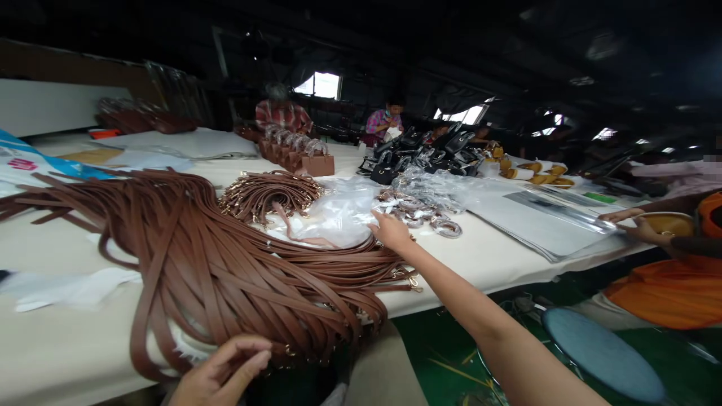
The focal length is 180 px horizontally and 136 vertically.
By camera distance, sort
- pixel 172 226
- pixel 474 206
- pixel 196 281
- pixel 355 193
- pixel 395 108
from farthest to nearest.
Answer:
pixel 395 108, pixel 474 206, pixel 355 193, pixel 172 226, pixel 196 281

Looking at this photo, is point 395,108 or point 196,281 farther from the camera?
point 395,108

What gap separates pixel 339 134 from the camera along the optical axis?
9.544 feet

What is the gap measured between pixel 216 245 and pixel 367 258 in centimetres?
34.7

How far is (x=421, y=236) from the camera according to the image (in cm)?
60.9

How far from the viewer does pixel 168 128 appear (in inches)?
42.26

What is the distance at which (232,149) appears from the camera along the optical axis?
105.3 cm

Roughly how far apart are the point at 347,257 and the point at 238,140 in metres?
1.367

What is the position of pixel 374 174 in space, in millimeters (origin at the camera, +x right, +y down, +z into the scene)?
(64, -191, 930)

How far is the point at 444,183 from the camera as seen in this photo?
0.775m

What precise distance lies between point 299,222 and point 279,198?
15.9 centimetres

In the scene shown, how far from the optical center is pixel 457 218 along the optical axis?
75.4cm

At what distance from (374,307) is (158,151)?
1.188 m

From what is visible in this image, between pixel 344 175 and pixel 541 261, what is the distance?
92.8cm

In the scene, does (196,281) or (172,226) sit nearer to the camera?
(196,281)

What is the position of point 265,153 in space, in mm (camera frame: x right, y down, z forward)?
(-578, -380, 1054)

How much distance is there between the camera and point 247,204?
0.530 meters

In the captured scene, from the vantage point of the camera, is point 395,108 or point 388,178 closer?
point 388,178

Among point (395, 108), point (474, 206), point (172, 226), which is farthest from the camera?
point (395, 108)

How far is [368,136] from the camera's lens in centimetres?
191.2

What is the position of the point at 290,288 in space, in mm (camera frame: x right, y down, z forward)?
(-133, 214, 326)

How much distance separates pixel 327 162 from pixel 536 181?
2.117m

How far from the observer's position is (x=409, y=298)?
411 mm
